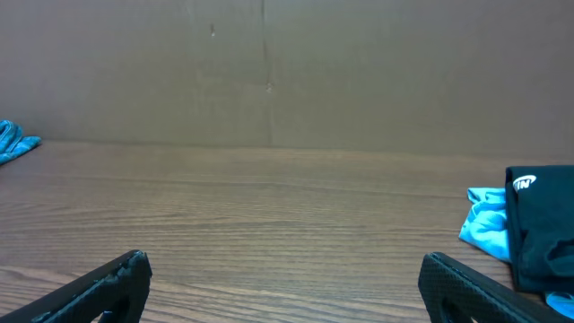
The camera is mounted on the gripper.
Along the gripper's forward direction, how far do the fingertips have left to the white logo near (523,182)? 0.24 m
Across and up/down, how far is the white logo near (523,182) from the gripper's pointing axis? 0.29 m right, 0.10 m down
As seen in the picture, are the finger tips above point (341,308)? yes
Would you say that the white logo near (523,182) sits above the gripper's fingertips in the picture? yes
